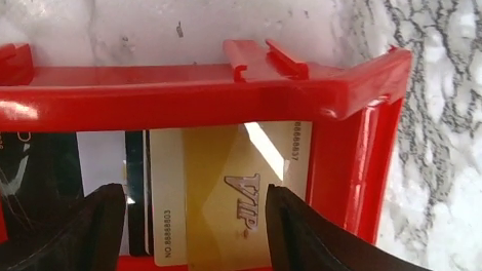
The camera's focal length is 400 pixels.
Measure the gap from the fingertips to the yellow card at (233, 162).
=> 0.038m.
